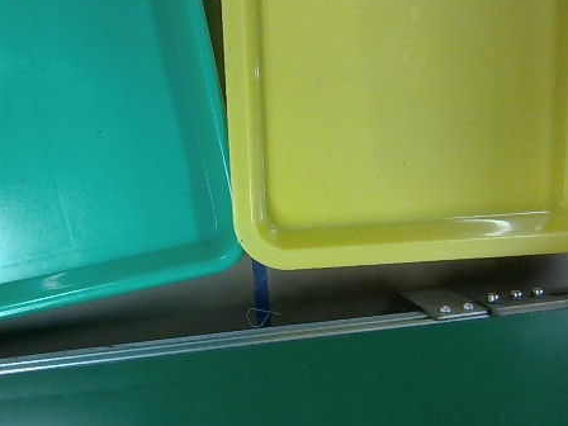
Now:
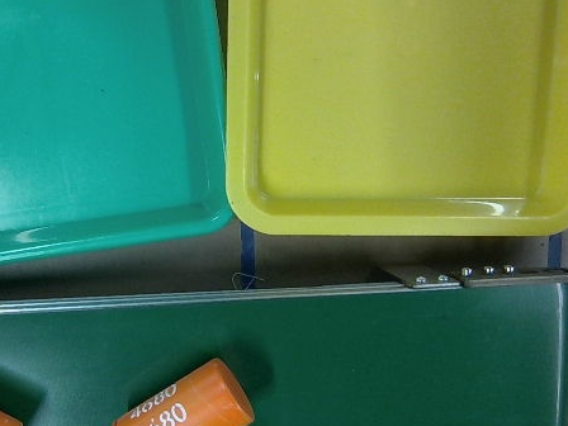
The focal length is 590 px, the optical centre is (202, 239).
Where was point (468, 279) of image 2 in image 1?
[495, 306]
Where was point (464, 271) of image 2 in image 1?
[490, 298]
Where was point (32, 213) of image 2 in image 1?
[35, 262]
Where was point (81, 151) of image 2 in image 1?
[81, 195]
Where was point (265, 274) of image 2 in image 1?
[281, 309]
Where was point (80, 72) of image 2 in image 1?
[75, 115]
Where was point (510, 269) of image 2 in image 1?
[539, 292]
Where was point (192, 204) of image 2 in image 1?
[199, 242]
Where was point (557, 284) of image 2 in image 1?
out of view
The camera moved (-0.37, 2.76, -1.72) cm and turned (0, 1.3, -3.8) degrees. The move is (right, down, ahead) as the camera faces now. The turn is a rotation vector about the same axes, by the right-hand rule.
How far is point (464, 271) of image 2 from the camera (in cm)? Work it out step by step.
In image 1: (490, 298)
Lens distortion: small
With the camera's turn undone = (490, 298) rotated by (0, -1.3, 3.8) degrees = (469, 316)
Disparity in y = 316 − 271 = 45 px
Pixels from centre = 316 − 239 = 77 px
Depth = (focal length × move down − pixels from centre × move ahead) / disparity = (590 × 2.76 − 77 × (-1.72)) / 45 = (1628.4 − (-132.44)) / 45 = 1760.84 / 45 = 39.1 cm
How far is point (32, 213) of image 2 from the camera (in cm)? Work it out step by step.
In image 1: (35, 262)
Lens distortion: small
With the camera's turn undone = (35, 262) rotated by (0, -1.3, 3.8) degrees = (19, 251)
Disparity in y = 251 − 213 = 38 px
Pixels from centre = 251 − 239 = 12 px
Depth = (focal length × move down − pixels from centre × move ahead) / disparity = (590 × 2.76 − 12 × (-1.72)) / 38 = (1628.4 − (-20.64)) / 38 = 1649.04 / 38 = 43.4 cm
